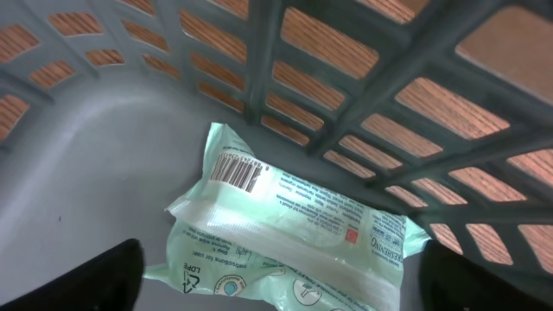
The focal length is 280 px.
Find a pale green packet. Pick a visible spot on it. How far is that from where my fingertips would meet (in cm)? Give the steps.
Where the fingertips would meet: pixel (274, 255), depth ≈ 9.5 cm
Pale green packet: pixel (342, 241), depth ≈ 12.2 cm
Forward = object depth - fingertip depth = 12.2 - 9.5 = 2.7 cm
Right of the fingertips ≈ 2.9 cm
Down from the fingertips ≈ 0.3 cm
Distance = √(forward² + right² + down²) = √(2.7² + 2.9² + 0.3²) = 4.0 cm
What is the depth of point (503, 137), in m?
0.071
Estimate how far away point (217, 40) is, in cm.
9.5
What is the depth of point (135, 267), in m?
0.092
